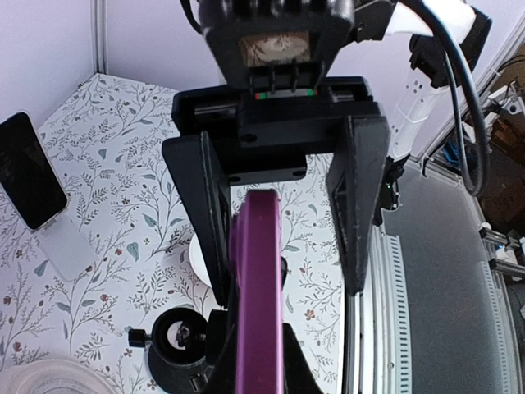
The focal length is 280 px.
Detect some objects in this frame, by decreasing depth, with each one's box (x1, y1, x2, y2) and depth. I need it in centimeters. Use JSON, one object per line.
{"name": "black smartphone", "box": [0, 112, 67, 230], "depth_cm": 26.4}
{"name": "black round clamp stand", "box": [128, 308, 212, 394], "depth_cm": 10.0}

